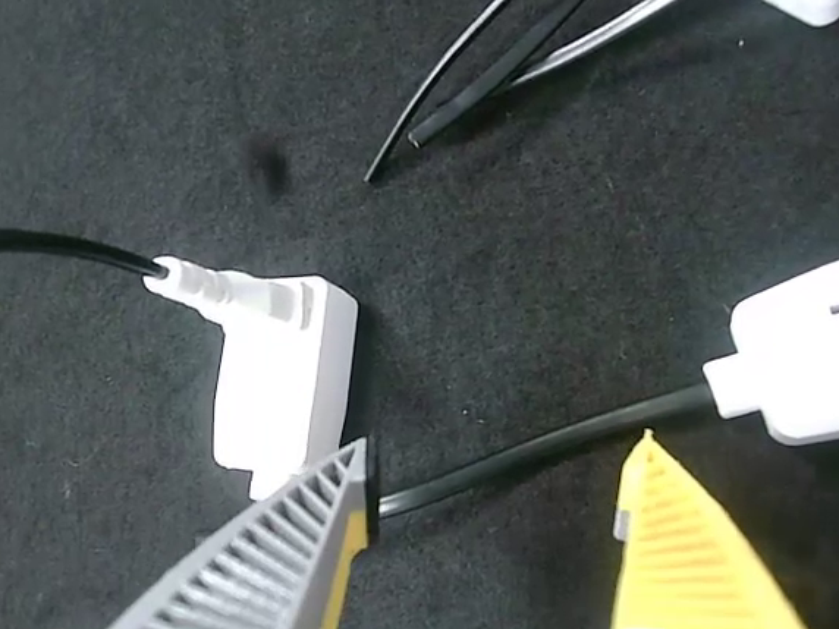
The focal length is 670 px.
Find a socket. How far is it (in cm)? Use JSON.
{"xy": [817, 359], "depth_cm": 11.8}
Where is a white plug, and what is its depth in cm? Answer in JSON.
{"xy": [282, 387], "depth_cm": 16.0}
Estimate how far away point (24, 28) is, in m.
0.272
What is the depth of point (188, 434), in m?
0.190
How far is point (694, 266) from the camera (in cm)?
14.8
